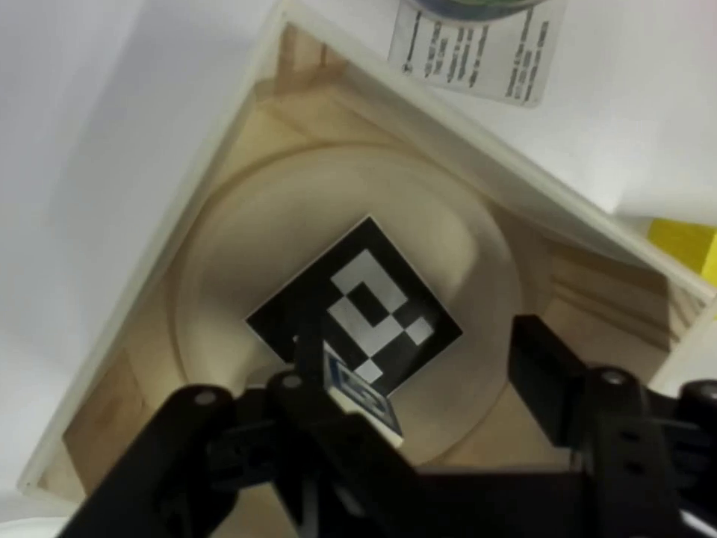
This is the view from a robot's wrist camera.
Need the closer of the spot at (251, 483) and the spot at (92, 400) to the camera.
Answer:
spot at (251, 483)
Need the closer of the spot at (654, 489) and the black-and-white square marker at (363, 306) to the camera.
Answer:
spot at (654, 489)
Need the closer of the spot at (535, 136) and the spot at (64, 131) to the camera.
Answer:
spot at (64, 131)
what is distance between the black-and-white square marker at (363, 306) and the spot at (251, 483)
Measure in millimetres. No need to be exact. Number only.
Answer:
75
Next, the distance between the spot at (92, 400) and the spot at (654, 489). Measure in millimetres. No need to be exact. Number only.
Answer:
134
So how far away from us is the spot at (508, 90) in this picture, in millimetres? No need to be exact. Number only.
Answer:
182
Compute the norm of the vector from the spot at (25, 365) to the spot at (508, 90). Measure in millimetres. No need to be exact. Number only.
Answer:
183
